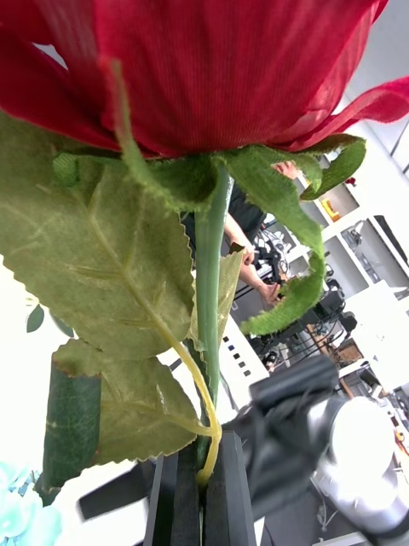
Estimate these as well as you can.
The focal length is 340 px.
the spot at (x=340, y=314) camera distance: 104.5 centimeters
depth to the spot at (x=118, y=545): 39.8 centimeters
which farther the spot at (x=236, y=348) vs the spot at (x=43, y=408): the spot at (x=236, y=348)
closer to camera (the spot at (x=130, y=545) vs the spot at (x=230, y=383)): the spot at (x=130, y=545)
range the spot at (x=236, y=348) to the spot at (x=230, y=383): 9.1 centimeters
